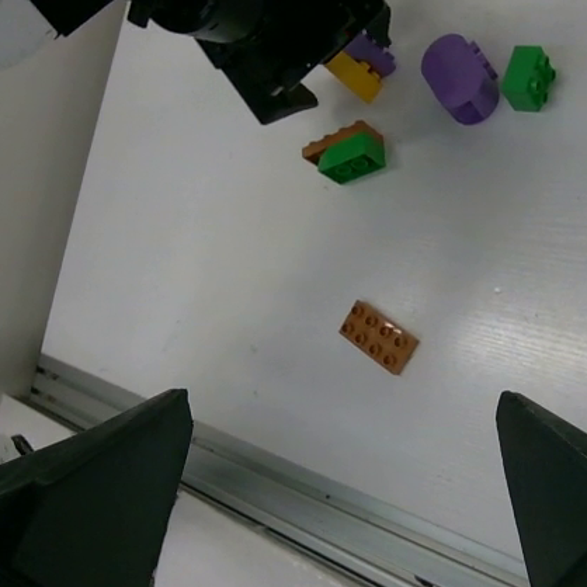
> How about the purple brick at column 461, row 77, does it exceed 8 cm across?
1) Yes 2) No
2)
> Please tell me the depth of the purple brick at column 461, row 77 as seen from the camera.
1) 39.3 cm 2) 13.4 cm 3) 7.9 cm 4) 23.0 cm
1)
> More than 1.6 cm wide: is that true of the thin reddish-brown studded plate at column 368, row 329?
1) Yes 2) No
1)
> Between the thin reddish-brown studded plate at column 368, row 329 and the purple brick at column 461, row 77, what's the distance?
1) 9.5 cm 2) 19.6 cm
2)
> Compute the real length of the purple brick at column 461, row 77.
1) 3.8 cm 2) 2.1 cm 3) 6.9 cm
3)
